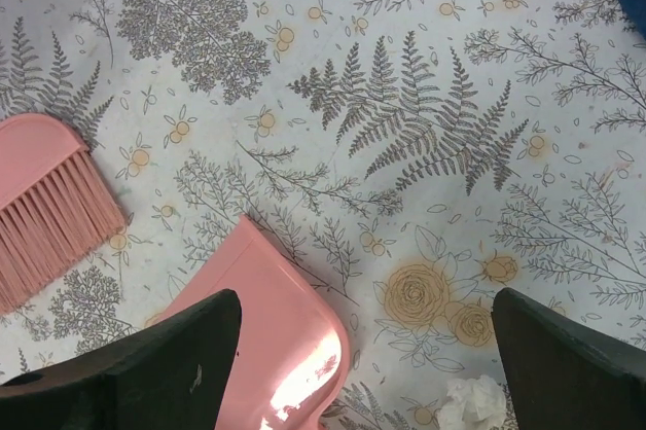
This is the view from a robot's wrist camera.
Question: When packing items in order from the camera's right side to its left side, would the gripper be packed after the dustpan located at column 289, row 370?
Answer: no

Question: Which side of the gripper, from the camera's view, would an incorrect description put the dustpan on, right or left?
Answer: right

